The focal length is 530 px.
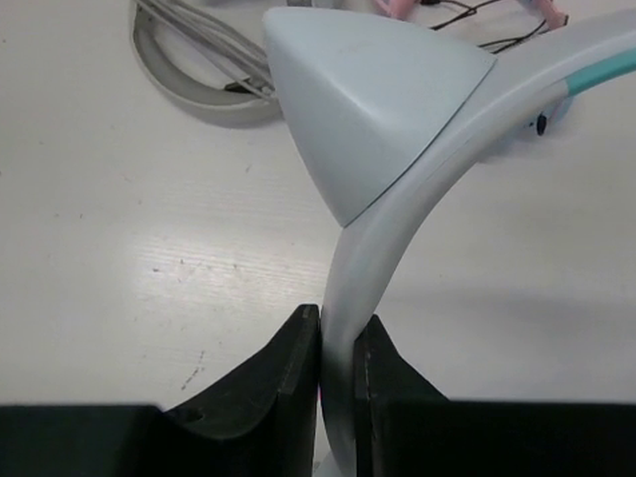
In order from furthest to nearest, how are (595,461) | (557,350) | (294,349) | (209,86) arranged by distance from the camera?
(209,86)
(557,350)
(294,349)
(595,461)

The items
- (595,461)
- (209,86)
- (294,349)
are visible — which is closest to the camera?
(595,461)

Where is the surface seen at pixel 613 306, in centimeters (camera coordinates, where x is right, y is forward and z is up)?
(29.3, 49.4, -6.7)

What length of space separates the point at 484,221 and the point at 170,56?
35.4cm

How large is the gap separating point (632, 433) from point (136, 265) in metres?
0.519

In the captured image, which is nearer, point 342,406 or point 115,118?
point 342,406

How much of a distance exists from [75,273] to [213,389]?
47.4cm

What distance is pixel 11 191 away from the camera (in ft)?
1.734

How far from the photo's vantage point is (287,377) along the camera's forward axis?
0.095 metres

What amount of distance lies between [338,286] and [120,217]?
443 mm

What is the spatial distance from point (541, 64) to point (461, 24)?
0.486 m

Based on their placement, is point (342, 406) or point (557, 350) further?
point (557, 350)

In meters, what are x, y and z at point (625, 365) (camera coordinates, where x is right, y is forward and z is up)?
(0.301, 0.483, -0.124)

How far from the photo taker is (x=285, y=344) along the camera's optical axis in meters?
0.114

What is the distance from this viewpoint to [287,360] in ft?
0.341

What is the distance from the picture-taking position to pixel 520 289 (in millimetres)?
499

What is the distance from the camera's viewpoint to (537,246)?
1.660 feet

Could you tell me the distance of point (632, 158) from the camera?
519 mm

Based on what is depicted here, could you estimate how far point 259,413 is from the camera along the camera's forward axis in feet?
0.250

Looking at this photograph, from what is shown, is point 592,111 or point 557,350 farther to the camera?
point 592,111

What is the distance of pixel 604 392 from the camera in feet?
1.574

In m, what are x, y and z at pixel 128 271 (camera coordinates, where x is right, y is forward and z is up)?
(-0.179, 0.513, -0.032)

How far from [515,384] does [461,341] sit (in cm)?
6.5
